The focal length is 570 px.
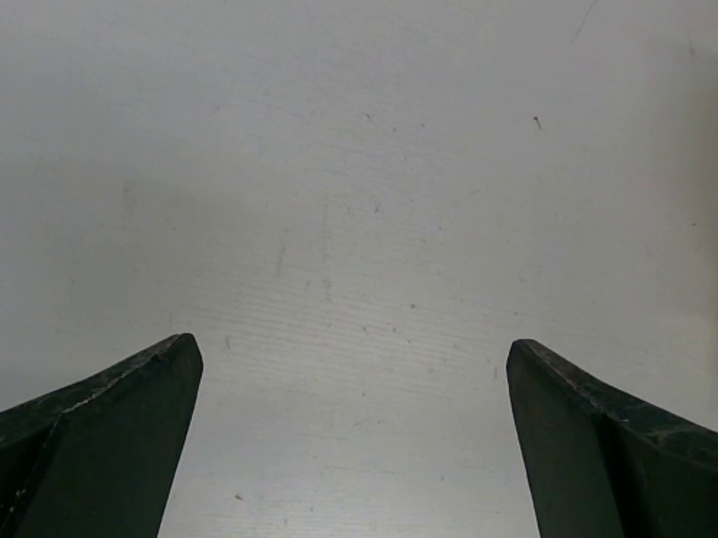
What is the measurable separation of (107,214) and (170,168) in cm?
4.2

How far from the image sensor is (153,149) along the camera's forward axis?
0.316m

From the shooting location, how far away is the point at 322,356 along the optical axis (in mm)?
323

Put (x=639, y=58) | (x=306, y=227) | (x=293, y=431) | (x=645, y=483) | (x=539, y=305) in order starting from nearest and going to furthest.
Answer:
(x=645, y=483), (x=293, y=431), (x=306, y=227), (x=539, y=305), (x=639, y=58)

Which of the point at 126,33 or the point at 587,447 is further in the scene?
the point at 126,33

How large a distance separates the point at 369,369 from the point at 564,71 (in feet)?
0.863

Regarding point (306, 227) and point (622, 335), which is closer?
point (306, 227)

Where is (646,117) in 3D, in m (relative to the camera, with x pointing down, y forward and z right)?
(-0.116, 0.429, 0.221)

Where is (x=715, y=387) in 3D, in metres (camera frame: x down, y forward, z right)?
(0.087, 0.406, 0.264)

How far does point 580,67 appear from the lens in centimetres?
41.8

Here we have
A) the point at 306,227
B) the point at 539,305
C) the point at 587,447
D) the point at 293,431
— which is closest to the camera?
the point at 587,447

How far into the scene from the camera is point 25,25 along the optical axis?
0.307 meters

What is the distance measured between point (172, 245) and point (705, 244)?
0.386m

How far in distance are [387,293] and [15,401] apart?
0.202 metres

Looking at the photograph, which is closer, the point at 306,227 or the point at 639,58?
the point at 306,227

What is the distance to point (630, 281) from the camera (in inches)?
15.70

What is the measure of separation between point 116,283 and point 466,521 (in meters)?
0.241

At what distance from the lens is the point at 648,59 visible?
1.447 feet

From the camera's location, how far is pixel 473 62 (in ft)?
1.279

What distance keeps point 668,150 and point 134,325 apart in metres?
0.399

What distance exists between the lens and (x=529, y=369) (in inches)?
5.07

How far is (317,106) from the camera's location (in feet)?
1.147

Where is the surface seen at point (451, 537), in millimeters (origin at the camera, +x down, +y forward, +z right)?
(158, 327, 55)
